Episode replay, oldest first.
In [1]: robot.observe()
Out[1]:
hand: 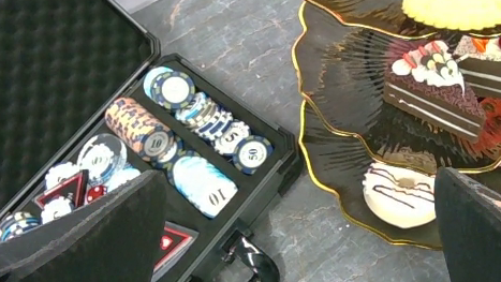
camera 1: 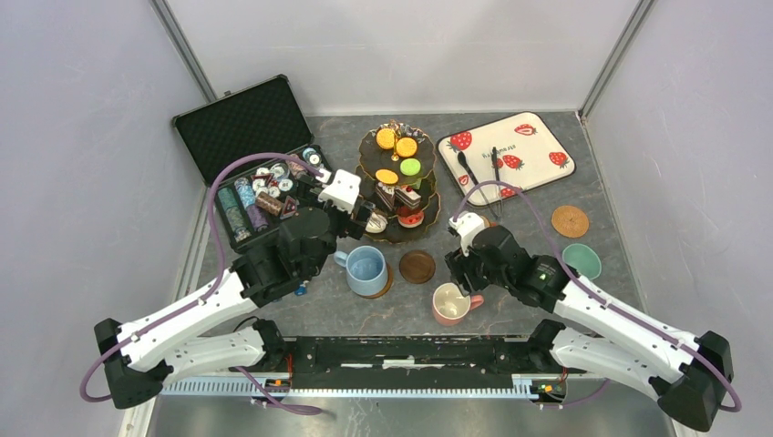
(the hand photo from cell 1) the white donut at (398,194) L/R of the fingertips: Right.
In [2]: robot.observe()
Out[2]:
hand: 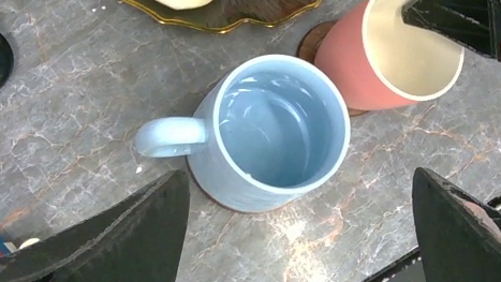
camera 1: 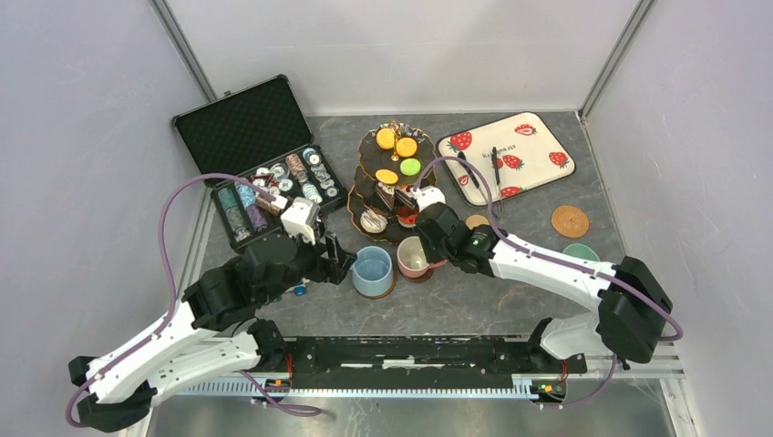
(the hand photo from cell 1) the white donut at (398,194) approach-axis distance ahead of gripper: 4 inches.
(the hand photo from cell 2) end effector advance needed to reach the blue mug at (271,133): 6 inches.
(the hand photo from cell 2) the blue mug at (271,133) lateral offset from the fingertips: Left by 1 inch.
